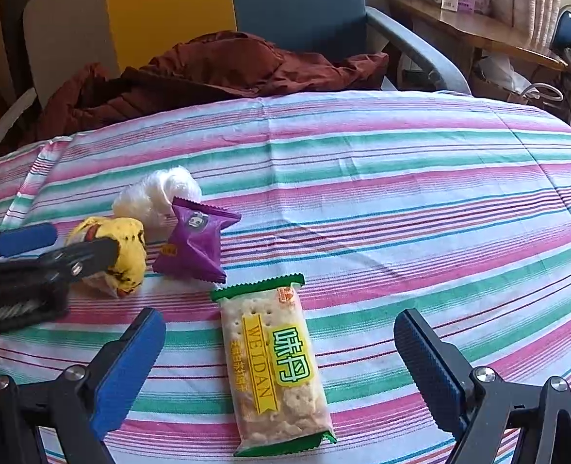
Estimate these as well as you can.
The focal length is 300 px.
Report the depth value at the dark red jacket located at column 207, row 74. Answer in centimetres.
About 41.1 centimetres
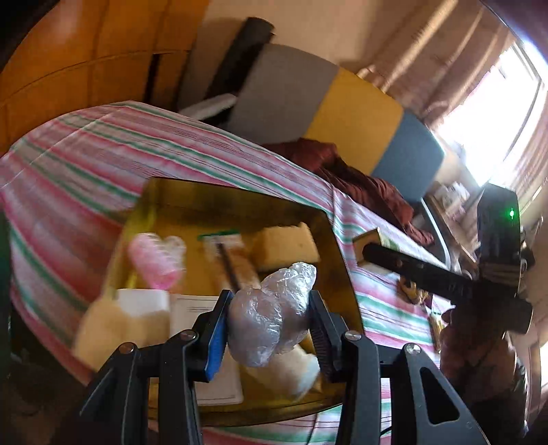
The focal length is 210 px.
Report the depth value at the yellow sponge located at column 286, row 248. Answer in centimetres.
About 25.5 centimetres
